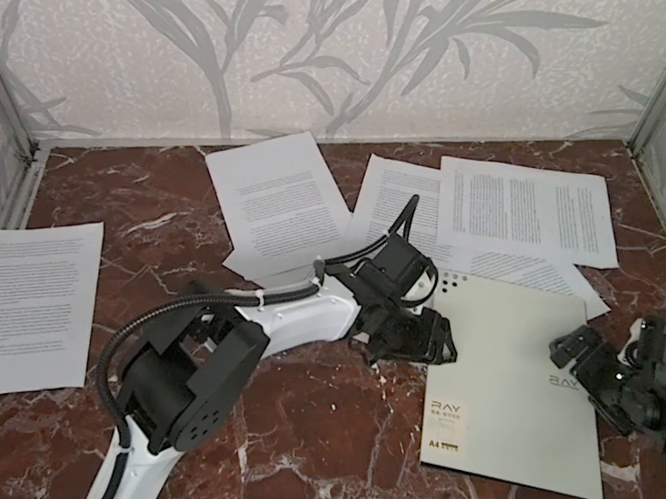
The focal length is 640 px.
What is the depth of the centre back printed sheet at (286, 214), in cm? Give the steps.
Edges: (228, 228), (344, 201)
Physical size ≈ 21.3 cm
Size in the image = √((344 − 228)² + (228 − 201)²) = 119 px
Distance from the camera = focal length × physical size / size in the image = 640 × 21.3 / 119 = 114.6 cm
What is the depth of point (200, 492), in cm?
84.0
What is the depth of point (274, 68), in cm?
115.6
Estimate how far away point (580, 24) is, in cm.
109.3
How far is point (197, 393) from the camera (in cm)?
54.2
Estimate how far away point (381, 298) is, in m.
0.750
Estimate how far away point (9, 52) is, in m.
1.109
